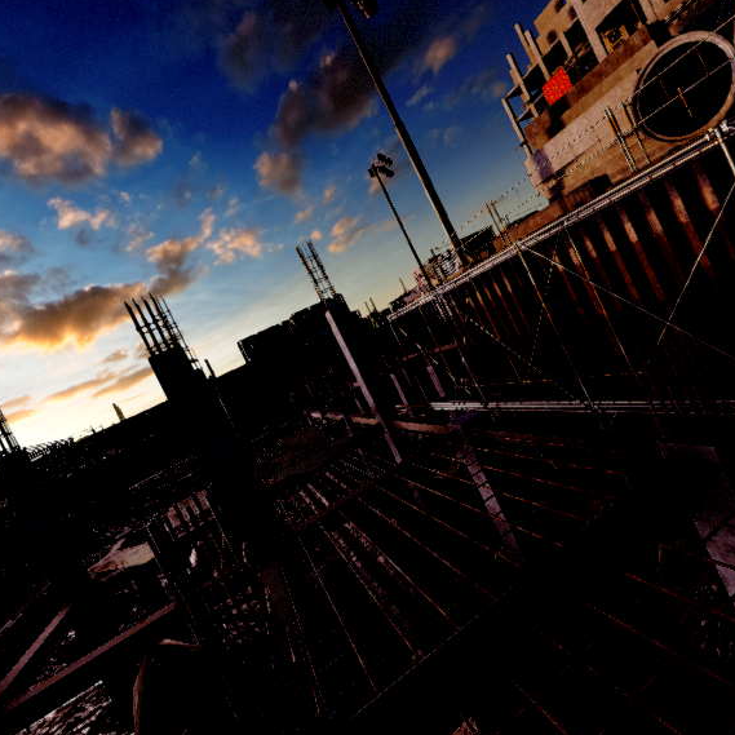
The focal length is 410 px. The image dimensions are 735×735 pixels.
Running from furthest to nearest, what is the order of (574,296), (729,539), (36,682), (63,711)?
(36,682)
(63,711)
(574,296)
(729,539)

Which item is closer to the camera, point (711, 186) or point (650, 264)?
point (711, 186)

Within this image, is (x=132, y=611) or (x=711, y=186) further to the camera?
(x=132, y=611)

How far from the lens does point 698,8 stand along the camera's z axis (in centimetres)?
2353

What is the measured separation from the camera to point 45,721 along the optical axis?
42.6 ft

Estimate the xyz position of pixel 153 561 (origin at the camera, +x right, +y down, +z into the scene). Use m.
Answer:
(-6.06, 5.43, 11.68)

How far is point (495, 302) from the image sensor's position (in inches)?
521

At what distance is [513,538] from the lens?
30.8 feet

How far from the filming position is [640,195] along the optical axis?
8.11 meters

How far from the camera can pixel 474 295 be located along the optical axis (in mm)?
14094

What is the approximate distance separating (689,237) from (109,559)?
1742 centimetres

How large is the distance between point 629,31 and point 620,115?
29.1 meters

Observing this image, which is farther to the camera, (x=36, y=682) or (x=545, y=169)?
(x=36, y=682)

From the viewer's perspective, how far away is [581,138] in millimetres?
11840

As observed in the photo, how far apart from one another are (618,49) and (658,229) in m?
6.51

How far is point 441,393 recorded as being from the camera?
67.7 feet

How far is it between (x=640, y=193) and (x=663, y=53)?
2287mm

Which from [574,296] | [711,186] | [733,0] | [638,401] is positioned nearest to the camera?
[711,186]

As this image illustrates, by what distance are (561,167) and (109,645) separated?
52.8ft

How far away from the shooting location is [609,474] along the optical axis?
35.2 feet

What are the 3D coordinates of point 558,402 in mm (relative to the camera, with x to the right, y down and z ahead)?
(4685, 824, 10322)

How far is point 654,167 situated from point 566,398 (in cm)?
573

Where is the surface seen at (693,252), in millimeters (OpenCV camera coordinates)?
(6143, -2198, 7917)
